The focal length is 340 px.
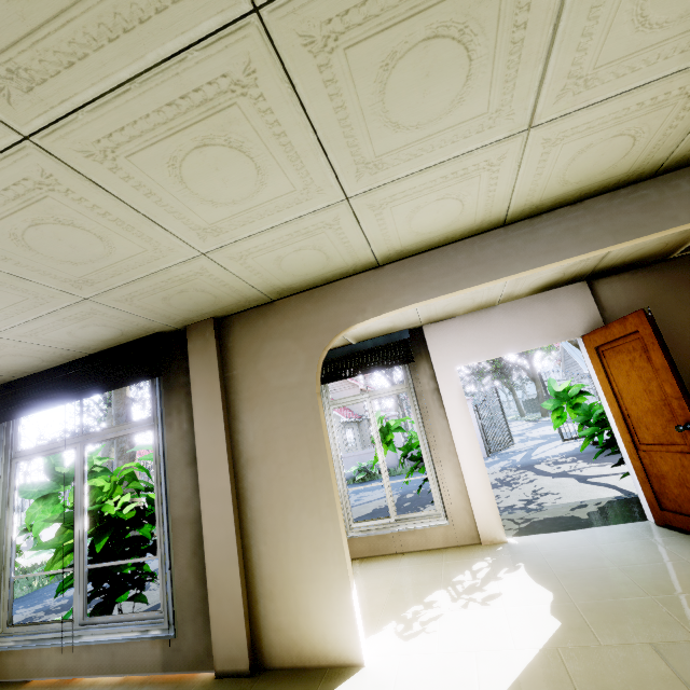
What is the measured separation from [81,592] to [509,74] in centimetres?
491

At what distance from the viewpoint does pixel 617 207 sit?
2.45 metres

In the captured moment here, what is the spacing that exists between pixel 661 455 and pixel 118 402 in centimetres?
1358

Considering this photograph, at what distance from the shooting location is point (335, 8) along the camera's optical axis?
112 cm

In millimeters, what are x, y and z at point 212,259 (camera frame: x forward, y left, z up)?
(2326, 890, 578)

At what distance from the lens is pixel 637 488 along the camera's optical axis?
3.83m

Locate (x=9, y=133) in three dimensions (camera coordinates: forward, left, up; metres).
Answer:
(1.29, 1.25, 0.79)

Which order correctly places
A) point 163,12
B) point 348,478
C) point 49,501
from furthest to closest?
point 348,478 > point 49,501 > point 163,12

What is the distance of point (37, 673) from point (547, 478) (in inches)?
367

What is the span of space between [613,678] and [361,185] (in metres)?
2.98

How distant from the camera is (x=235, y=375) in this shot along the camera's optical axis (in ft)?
10.1

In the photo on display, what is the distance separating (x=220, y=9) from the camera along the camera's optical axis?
3.48 feet

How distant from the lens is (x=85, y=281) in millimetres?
2283

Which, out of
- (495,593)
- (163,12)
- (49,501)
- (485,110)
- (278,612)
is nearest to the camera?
(163,12)

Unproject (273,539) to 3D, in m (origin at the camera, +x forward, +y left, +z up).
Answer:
(2.70, 0.56, -1.52)

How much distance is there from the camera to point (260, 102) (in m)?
1.37

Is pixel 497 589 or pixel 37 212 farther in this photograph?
pixel 497 589

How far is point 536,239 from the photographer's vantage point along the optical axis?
2.56m

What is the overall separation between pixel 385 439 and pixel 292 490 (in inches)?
124

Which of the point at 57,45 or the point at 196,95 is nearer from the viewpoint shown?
the point at 57,45

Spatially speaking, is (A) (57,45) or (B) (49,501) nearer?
(A) (57,45)

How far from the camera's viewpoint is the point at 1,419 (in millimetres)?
3754

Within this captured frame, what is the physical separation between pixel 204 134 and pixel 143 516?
454cm
